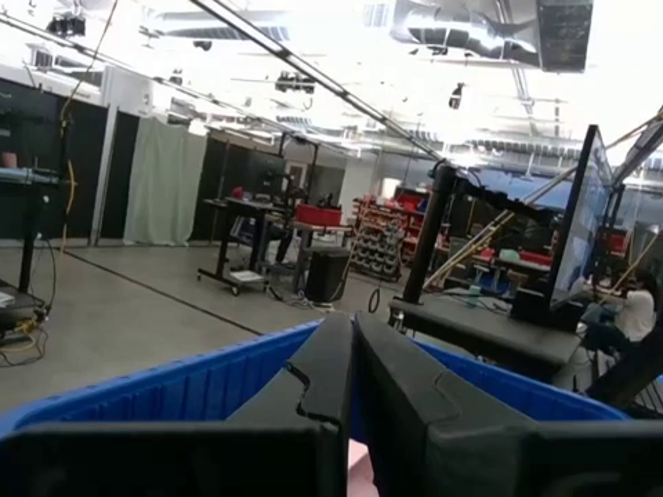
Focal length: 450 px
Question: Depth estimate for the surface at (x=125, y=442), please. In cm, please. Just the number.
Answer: 3.4

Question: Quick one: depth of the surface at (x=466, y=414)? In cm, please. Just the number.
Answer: 6.0

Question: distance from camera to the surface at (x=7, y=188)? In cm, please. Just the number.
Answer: 291.8

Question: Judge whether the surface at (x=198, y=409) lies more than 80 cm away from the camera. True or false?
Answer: false

